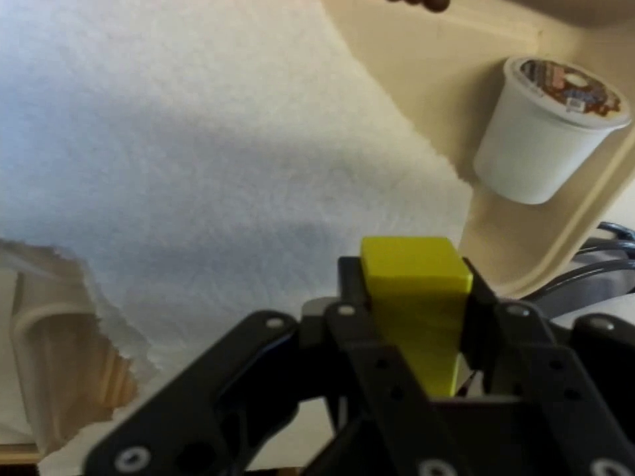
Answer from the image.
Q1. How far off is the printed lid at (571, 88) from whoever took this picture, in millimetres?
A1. 182 millimetres

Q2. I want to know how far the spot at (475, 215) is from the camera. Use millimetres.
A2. 245 millimetres

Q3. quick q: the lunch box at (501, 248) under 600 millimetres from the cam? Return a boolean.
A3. true

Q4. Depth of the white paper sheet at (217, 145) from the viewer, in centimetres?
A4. 17.6 centimetres

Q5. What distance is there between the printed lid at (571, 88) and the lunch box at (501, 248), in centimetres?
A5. 8.6 centimetres

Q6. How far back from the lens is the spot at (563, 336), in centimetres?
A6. 12.4 centimetres

